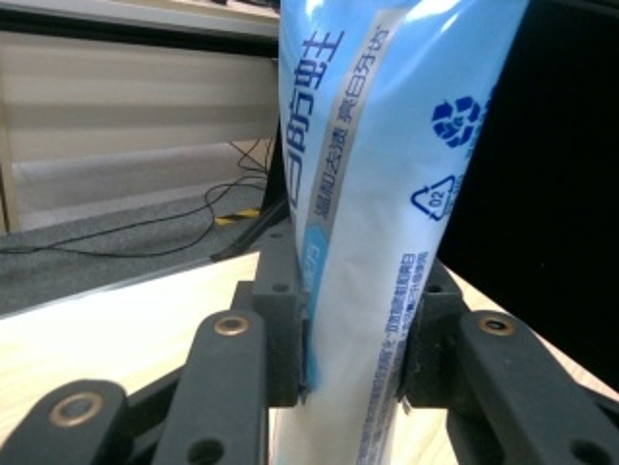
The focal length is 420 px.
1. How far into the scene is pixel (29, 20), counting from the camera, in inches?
approx. 29.6 in
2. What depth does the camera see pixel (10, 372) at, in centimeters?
approx. 28.2 cm
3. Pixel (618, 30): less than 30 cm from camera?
no
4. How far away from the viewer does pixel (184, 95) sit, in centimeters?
approx. 143.4 cm
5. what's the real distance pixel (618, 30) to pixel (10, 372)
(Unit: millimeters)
approx. 863 mm
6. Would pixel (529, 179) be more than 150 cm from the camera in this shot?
no
